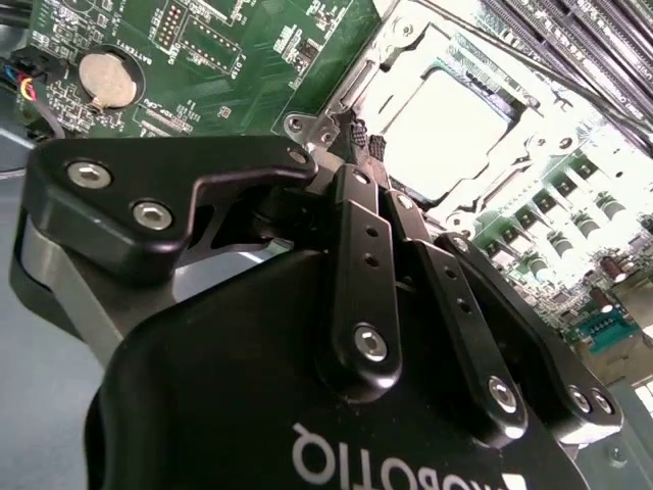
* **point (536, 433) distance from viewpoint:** 0.082 metres
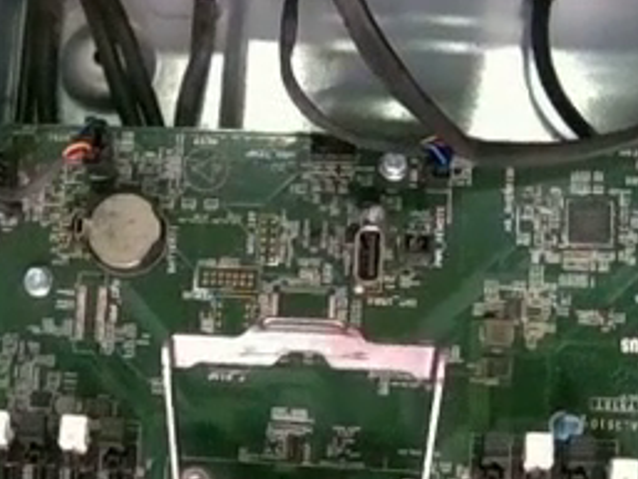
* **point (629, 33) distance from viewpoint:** 0.290 metres
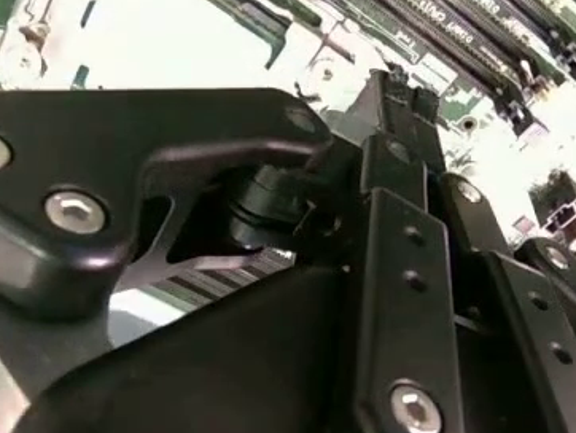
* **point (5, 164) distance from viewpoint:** 0.080 metres
